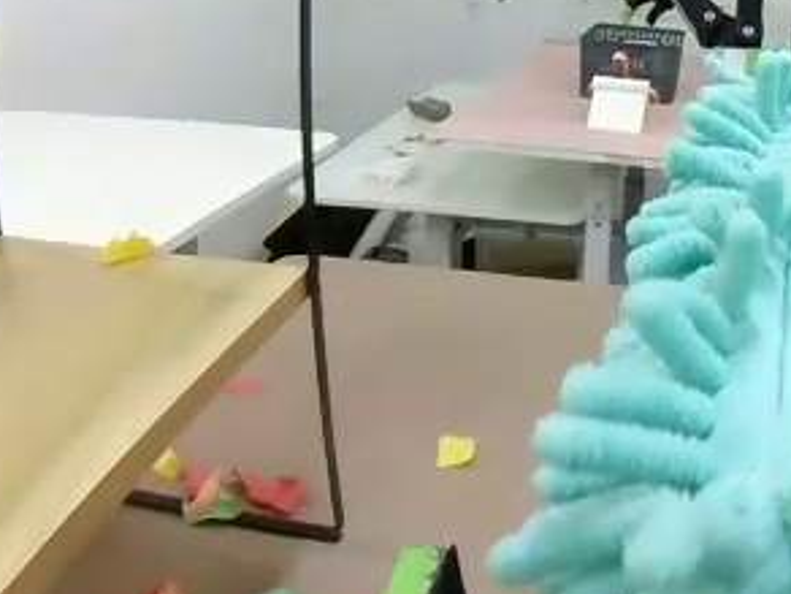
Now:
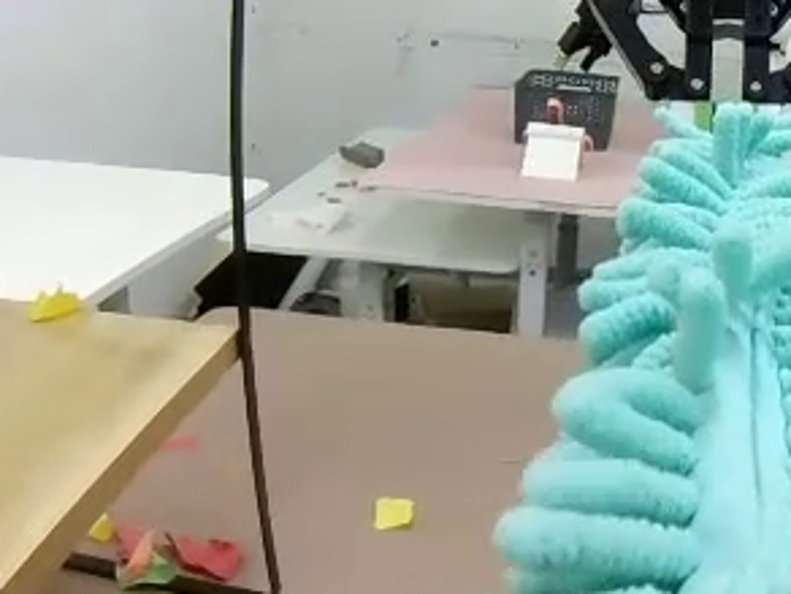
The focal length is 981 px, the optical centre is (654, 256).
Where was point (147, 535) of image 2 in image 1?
[214, 474]
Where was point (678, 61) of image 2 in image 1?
[730, 9]
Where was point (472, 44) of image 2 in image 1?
[539, 0]
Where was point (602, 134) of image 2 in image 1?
[668, 87]
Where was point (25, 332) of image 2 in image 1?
[99, 274]
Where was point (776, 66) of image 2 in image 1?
out of view
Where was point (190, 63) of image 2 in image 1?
[258, 21]
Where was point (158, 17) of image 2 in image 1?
out of view
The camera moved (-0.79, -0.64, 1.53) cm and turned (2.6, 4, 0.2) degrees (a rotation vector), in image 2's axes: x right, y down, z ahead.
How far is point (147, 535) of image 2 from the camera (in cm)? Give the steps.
Same point in image 1: (214, 474)
Lens distortion: too large to triangulate
Depth ≈ 50.9 cm
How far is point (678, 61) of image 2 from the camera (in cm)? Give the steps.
Same point in image 1: (730, 9)
Lens distortion: small
Corrected for the turn = (730, 9) rotated by (-2.6, -4, -0.2) degrees = (660, 56)
Parallax in x = 660 - 678 = -18 px
Pixels from centre = 660 - 654 = 6 px
Depth = (focal length × move right - pixels from centre × move ahead) / parallax = (981 × (-0.79) - 6 × 1.53) / (-18) = (-774.99 - 9.18) / (-18) = -784.17 / (-18) = 43.6 cm
